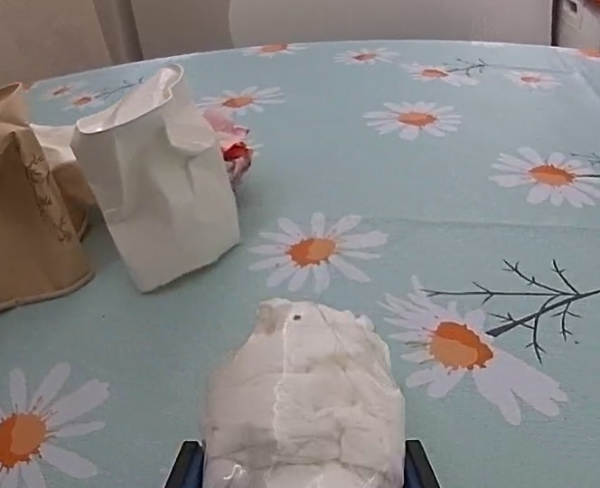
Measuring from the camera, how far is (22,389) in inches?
7.06

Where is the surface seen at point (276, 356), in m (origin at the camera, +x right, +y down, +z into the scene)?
(-0.005, 0.024, 0.117)

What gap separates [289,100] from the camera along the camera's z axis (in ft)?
1.264

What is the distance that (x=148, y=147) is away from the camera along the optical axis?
19.6 centimetres

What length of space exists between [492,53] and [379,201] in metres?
0.283

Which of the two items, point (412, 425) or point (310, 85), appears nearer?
point (412, 425)

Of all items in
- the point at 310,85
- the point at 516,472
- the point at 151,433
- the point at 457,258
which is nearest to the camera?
the point at 516,472

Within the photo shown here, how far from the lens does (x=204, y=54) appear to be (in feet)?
1.783

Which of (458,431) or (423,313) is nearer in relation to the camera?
(458,431)

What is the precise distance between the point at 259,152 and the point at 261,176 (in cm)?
3.1

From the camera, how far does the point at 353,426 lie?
0.103 meters

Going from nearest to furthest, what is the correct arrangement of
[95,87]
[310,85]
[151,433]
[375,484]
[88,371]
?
[375,484] → [151,433] → [88,371] → [310,85] → [95,87]

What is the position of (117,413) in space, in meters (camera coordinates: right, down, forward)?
(-0.059, 0.053, 0.166)

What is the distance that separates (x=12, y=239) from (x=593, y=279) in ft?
0.773

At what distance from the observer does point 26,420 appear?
166 mm

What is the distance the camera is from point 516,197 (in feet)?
0.811

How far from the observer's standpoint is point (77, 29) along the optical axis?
32.23 inches

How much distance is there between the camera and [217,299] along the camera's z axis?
20.9cm

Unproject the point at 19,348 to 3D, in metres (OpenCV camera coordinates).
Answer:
(-0.112, 0.039, 0.199)

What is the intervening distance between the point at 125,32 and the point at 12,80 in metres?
0.709

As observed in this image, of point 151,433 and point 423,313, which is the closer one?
point 151,433

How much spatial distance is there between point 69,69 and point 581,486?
880 millimetres

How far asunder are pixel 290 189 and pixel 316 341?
0.161m
